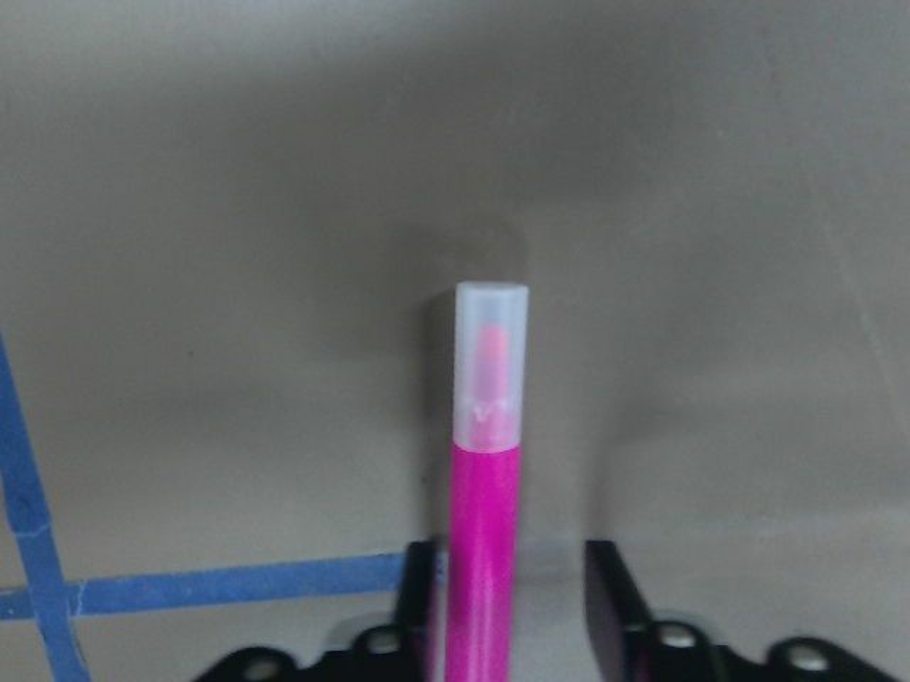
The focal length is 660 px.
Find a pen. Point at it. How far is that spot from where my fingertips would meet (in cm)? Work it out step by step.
Where the fingertips would meet: pixel (509, 580), depth ≈ 16.0 cm
Pen: pixel (491, 309), depth ≈ 14.7 cm
Forward = object depth - fingertip depth = 14.7 - 16.0 = -1.3 cm
Right of the fingertips ≈ -0.5 cm
Down from the fingertips ≈ -6.5 cm
Straight-line distance = sqrt(forward^2 + right^2 + down^2) = sqrt((-1.3)^2 + (-0.5)^2 + (-6.5)^2) = 6.6 cm
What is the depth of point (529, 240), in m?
0.155
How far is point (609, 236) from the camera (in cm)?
15.4
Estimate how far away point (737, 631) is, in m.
0.176
